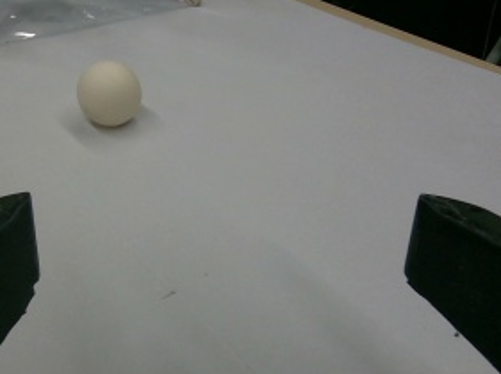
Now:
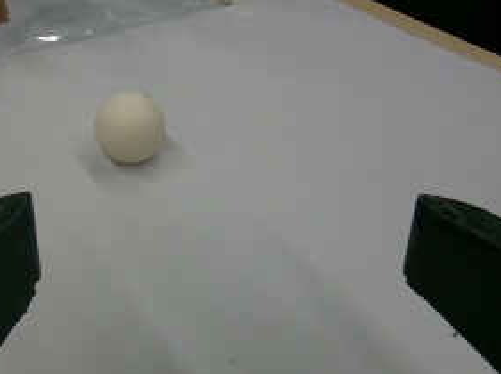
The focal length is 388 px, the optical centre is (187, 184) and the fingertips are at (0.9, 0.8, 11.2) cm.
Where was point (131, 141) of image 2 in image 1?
[111, 105]
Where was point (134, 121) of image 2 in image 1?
[114, 87]
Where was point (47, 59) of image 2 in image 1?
[31, 49]
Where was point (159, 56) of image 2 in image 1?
[136, 46]
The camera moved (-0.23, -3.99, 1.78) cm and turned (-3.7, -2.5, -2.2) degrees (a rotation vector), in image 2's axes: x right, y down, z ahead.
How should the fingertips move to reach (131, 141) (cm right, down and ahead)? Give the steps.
Match in image 1: (111, 105)
Lens distortion: small
Corrected for the turn = (111, 105) rotated by (3.7, 2.5, 2.2) degrees = (131, 77)
Shift in y = 77 − 141 = -64 px
Pixels from centre = 77 − 184 = -107 px
Depth = (focal length × move down − pixels from centre × move ahead) ÷ shift = (388 × (-3.99) − (-107) × 1.78) ÷ (-64) = (-1548.12 − (-190.46)) ÷ (-64) = -1357.66 ÷ (-64) = 21.2 cm
Right of the camera = (x − centre x) × depth ÷ focal length = (131 − 187) × 21.2 ÷ 388 = -3.1 cm
Down from the camera = (y − centre y) × depth ÷ focal length = (141 − 184) × 21.2 ÷ 388 = -2.3 cm
Offset = (right, down, depth) − fingertips = (-3.1, -2.3, 21.2) − (0.9, 0.8, 11.2) = (-4.0, -3.1, 10.0) cm
Would closing now pinch that exact spot? no
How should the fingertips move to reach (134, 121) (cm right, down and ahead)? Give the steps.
Match in image 1: (114, 87)
Lens distortion: small
Corrected for the turn = (114, 87) rotated by (3.7, 2.5, 2.2) degrees = (134, 58)
Shift in y = 58 − 121 = -63 px
Pixels from centre = 58 − 184 = -126 px
Depth = (focal length × move down − pixels from centre × move ahead) ÷ shift = (388 × (-3.99) − (-126) × 1.78) ÷ (-63) = (-1548.12 − (-224.28)) ÷ (-63) = -1323.84 ÷ (-63) = 21.0 cm
Right of the camera = (x − centre x) × depth ÷ focal length = (134 − 187) × 21.0 ÷ 388 = -2.9 cm
Down from the camera = (y − centre y) × depth ÷ focal length = (121 − 184) × 21.0 ÷ 388 = -3.4 cm
Offset = (right, down, depth) − fingertips = (-2.9, -3.4, 21.0) − (0.9, 0.8, 11.2) = (-3.8, -4.2, 9.8) cm
Would closing now pinch that exact spot? no
